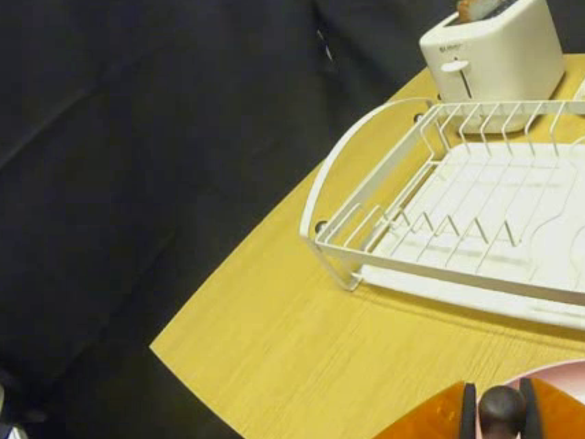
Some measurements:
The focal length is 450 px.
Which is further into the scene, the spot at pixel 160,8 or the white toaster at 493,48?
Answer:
The spot at pixel 160,8 is the farther one.
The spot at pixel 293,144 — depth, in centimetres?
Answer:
Somewhere near 107.7 cm.
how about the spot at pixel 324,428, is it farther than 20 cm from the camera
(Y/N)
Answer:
Y
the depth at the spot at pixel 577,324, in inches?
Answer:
Around 9.6 in.
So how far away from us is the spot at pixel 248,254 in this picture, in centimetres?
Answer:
Close to 60.2 cm.
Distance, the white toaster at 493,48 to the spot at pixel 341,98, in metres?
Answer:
I'd say 0.681 m.
